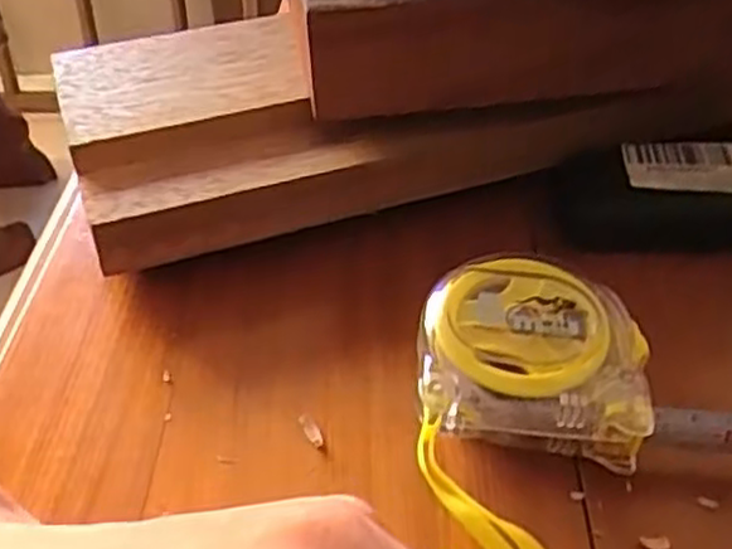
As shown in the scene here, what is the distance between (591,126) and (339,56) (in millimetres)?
113

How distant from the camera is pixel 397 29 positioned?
0.329 m

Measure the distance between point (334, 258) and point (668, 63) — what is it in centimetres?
15.5

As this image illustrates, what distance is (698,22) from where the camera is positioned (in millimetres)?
331

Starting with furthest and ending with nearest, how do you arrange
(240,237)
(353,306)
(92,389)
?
(353,306), (240,237), (92,389)

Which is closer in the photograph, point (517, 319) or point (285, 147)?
point (517, 319)

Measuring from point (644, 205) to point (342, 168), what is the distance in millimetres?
121

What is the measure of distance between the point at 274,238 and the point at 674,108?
17.9cm

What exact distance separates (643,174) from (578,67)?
4.9cm

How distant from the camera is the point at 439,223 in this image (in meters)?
0.366

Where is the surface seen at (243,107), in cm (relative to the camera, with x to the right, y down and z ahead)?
(-5.0, -6.9, 36.0)

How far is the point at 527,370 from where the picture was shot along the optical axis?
0.856 ft

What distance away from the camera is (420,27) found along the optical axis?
330 millimetres

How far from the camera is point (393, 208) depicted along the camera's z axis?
14.12 inches

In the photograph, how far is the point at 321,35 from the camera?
32.1 centimetres

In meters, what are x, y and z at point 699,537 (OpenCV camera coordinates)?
(0.097, 0.076, 0.250)

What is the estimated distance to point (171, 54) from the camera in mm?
382

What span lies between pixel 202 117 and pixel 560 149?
0.149m

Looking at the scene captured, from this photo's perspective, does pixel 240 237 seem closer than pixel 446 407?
No

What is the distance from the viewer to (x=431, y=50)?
0.335 metres

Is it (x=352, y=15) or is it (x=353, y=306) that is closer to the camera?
(x=352, y=15)

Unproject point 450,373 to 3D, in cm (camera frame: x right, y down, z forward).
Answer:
(2.6, 3.0, 26.5)

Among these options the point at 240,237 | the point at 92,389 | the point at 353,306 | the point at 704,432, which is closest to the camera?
the point at 704,432
